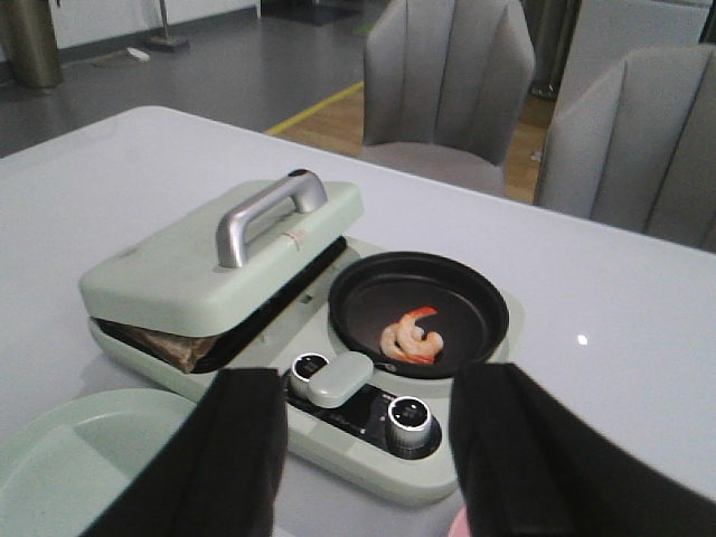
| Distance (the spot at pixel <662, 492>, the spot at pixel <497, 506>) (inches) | 0.8 |
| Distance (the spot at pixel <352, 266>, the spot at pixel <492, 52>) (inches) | 49.5 |
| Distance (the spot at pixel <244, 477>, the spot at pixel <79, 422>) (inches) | 17.7 |
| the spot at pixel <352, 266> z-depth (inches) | 21.4 |
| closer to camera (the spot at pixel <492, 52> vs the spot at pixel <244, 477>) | spot at pixel <244, 477> |
